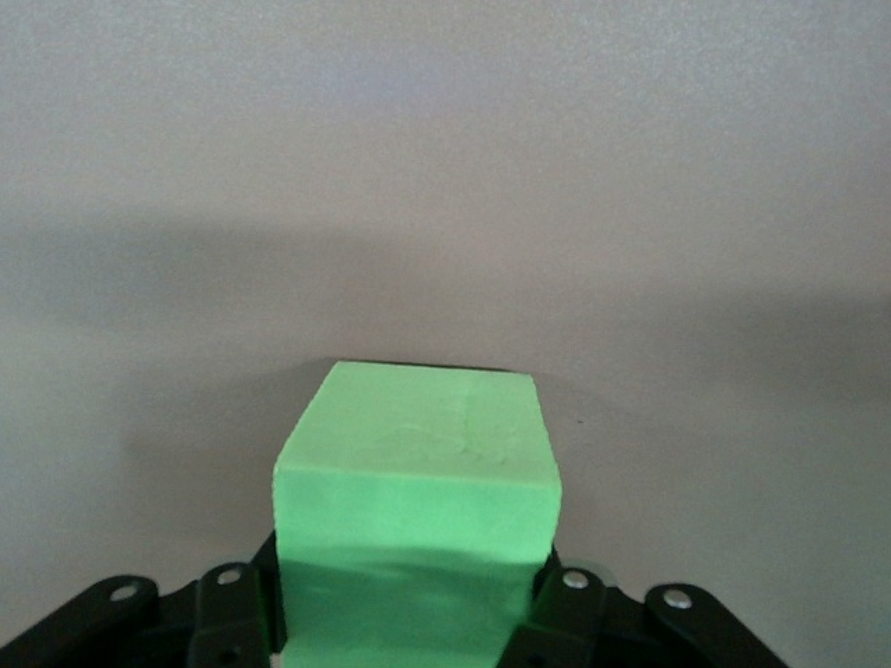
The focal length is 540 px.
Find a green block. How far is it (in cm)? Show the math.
Pixel: (415, 479)
Edges: (274, 514), (557, 514)
Span in pixels = 557 - 274 = 283 px
Physical span ~ 6.1 cm
Distance from the camera = focal length * physical span / span in pixels = 540 * 6.1 / 283 = 11.6 cm
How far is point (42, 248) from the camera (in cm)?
16.4
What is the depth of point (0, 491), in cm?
19.6
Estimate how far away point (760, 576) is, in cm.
19.8
